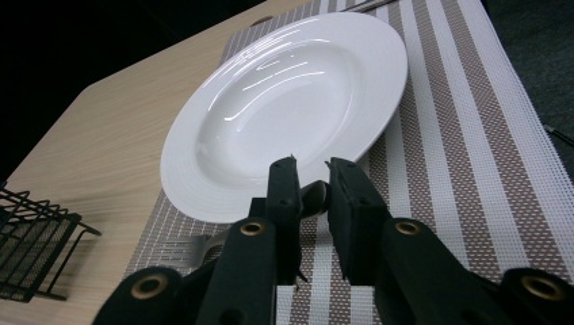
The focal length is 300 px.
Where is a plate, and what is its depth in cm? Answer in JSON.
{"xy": [299, 98], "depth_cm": 26.3}
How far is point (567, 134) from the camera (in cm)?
69.8
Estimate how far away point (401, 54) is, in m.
0.189
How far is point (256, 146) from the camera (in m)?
0.251
